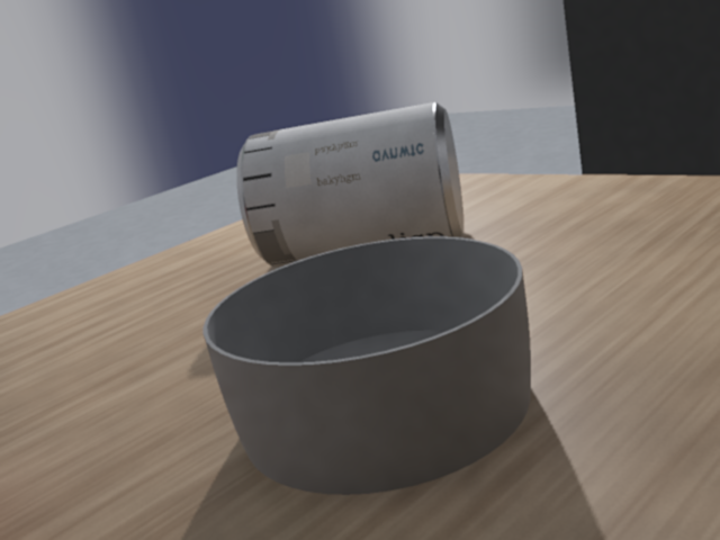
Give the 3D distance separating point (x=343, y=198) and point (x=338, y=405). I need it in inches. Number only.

7.7

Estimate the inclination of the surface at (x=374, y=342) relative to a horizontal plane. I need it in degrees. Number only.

1

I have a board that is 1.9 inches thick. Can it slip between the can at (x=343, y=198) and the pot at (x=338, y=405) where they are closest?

yes

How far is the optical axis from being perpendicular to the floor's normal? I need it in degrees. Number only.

18

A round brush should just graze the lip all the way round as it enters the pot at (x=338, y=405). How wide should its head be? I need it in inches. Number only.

3.9

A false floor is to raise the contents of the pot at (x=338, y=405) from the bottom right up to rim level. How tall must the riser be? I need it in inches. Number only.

1.5

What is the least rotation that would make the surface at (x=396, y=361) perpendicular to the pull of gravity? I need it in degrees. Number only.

90

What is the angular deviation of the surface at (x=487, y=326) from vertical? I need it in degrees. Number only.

0

